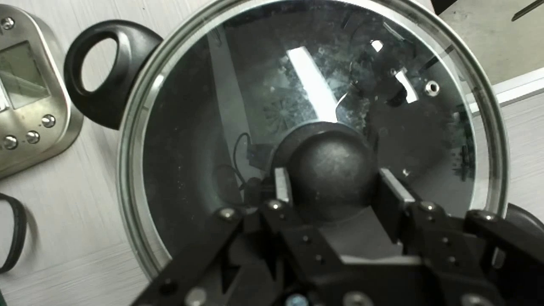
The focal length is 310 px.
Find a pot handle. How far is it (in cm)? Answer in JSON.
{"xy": [134, 63], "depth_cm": 23.1}
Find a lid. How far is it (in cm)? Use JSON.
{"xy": [255, 84], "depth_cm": 21.5}
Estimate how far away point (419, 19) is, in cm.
21.9
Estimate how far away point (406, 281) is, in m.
0.090
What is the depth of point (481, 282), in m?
0.079
